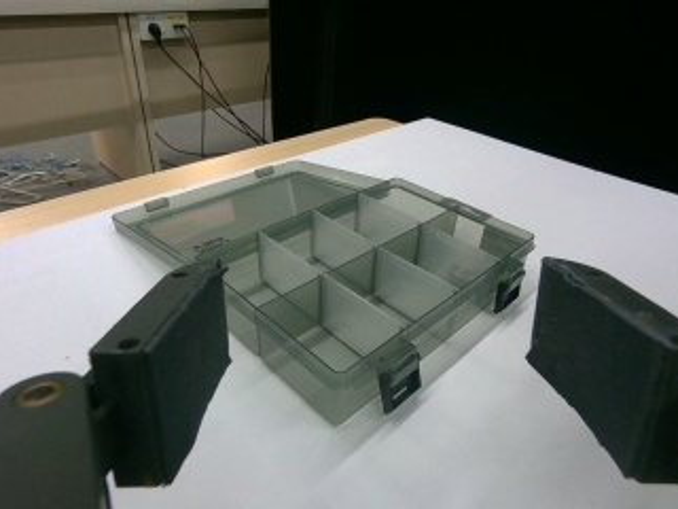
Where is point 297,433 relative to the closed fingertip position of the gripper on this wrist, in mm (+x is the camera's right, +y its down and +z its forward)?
(-32, 82, 116)

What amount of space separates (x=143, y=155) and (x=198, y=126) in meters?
0.800

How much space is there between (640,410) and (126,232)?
35.8 centimetres

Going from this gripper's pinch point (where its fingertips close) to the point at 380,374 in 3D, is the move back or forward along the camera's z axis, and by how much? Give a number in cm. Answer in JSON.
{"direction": "forward", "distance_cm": 11.4}

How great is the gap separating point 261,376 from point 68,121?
5.124 feet

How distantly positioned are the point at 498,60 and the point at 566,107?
7.66 inches

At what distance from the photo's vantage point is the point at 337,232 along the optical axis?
12.75 inches

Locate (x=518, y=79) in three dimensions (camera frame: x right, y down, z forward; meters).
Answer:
(0.404, -0.394, 1.027)

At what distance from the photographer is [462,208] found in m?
0.360

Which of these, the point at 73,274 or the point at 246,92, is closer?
the point at 73,274

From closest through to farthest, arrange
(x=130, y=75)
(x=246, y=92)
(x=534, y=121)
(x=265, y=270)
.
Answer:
(x=265, y=270) → (x=534, y=121) → (x=130, y=75) → (x=246, y=92)

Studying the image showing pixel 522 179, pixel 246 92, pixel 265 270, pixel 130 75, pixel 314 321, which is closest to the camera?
pixel 314 321

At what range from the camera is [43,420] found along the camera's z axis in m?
0.057

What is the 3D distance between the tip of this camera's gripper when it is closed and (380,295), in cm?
20.4

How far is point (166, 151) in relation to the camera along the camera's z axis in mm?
2179

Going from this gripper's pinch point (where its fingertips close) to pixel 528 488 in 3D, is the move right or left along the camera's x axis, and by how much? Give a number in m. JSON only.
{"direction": "right", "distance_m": 0.077}

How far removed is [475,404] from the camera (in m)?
0.249

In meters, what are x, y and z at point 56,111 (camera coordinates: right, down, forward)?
(-0.890, -0.451, 1.450)

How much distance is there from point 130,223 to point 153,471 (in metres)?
0.353

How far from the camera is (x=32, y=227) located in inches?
16.36

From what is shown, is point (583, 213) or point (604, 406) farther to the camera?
point (583, 213)

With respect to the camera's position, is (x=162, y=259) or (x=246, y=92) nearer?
(x=162, y=259)

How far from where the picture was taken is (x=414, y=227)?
0.323m

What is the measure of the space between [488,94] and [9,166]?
6.473 feet

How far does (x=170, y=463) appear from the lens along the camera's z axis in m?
0.070

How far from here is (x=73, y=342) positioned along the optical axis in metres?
0.273

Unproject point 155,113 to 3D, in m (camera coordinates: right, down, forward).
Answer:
(-0.660, -0.508, 1.662)
